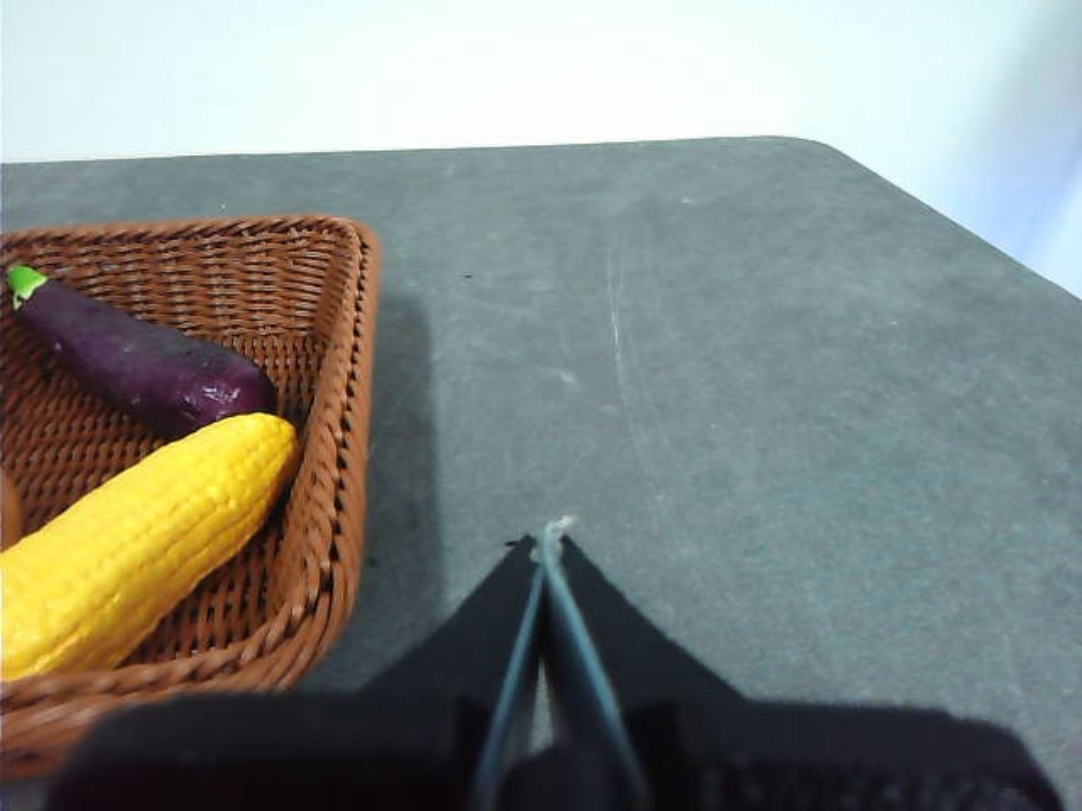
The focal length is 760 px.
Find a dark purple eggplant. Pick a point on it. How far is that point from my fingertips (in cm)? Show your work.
Where the fingertips would meet: pixel (553, 549), depth ≈ 13.4 cm
Dark purple eggplant: pixel (144, 370), depth ≈ 29.6 cm
Ahead = object depth − fingertip depth = 29.6 − 13.4 = 16.2 cm
Right of the fingertips ≈ -15.8 cm
Down from the fingertips ≈ -3.8 cm
Total distance = √(ahead² + right² + down²) = √(16.2² + (-15.8)² + (-3.8)²) = 22.9 cm
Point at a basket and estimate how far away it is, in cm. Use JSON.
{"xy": [340, 424], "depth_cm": 25.1}
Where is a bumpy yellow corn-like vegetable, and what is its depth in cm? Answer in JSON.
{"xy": [144, 533], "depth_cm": 22.4}
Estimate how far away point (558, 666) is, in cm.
11.1
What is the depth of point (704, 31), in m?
0.69
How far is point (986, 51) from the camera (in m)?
0.74
